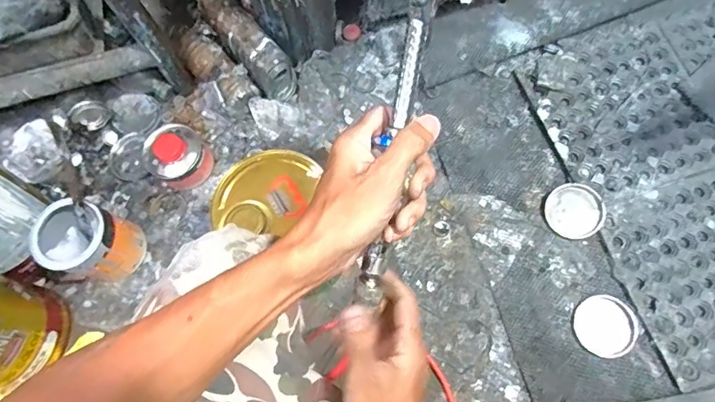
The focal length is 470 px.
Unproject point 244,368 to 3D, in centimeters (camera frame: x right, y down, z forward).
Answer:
(-8.6, 12.8, 36.6)

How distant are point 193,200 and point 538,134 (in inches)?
25.70

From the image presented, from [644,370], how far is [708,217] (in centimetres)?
29.4

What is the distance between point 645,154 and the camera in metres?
0.84

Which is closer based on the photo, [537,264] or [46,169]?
[537,264]

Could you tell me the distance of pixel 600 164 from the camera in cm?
83.3

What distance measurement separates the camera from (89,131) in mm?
916

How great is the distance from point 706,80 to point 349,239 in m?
0.91

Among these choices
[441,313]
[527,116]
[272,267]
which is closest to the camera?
[272,267]

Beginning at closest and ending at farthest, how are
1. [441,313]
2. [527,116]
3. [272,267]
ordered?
[272,267]
[441,313]
[527,116]

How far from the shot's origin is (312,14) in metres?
0.83

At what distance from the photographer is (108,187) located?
895mm

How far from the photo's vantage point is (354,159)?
1.065ft

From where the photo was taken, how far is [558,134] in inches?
33.73

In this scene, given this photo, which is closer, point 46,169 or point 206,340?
point 206,340

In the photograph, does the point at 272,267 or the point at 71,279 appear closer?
the point at 272,267

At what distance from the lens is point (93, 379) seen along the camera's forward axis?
11.70 inches

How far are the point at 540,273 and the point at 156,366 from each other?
652mm

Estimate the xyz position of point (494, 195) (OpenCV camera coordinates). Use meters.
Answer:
(0.245, -0.010, 0.831)

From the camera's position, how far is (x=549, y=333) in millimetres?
758

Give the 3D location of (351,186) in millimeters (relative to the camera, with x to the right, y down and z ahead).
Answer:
(-4, -10, 313)

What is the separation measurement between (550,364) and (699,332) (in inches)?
9.56

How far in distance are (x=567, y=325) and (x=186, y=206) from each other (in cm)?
69.3
